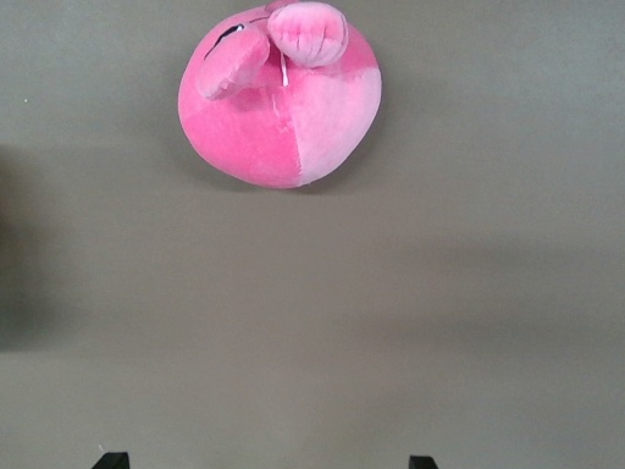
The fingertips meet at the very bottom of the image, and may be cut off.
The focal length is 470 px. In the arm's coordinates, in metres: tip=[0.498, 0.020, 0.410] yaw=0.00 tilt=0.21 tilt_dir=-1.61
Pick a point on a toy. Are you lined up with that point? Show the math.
Toy: pixel (278, 104)
Going straight down, the gripper lands at: (295, 231)
Gap right in the image ≈ -0.009 m
Gap up in the image ≈ 0.132 m
Image right, in the arm's axes = (cos(yaw), sin(yaw)) = (cos(0.00), sin(0.00)) = (1.000, 0.000)
Image up, in the arm's axes = (-sin(yaw), cos(yaw)) = (0.000, 1.000)
Move = gap right × image right + gap up × image up = -0.009 × (1.000, 0.000) + 0.132 × (0.000, 1.000) = (-0.009, 0.132) m
New position = tip + move = (0.498, 0.020) + (-0.009, 0.132) = (0.489, 0.152) m
Length of the move = √((-0.009)² + 0.132²) = 0.132 m
Lined up (within 0.02 m)? 0.132 ≥ 0.02, so no
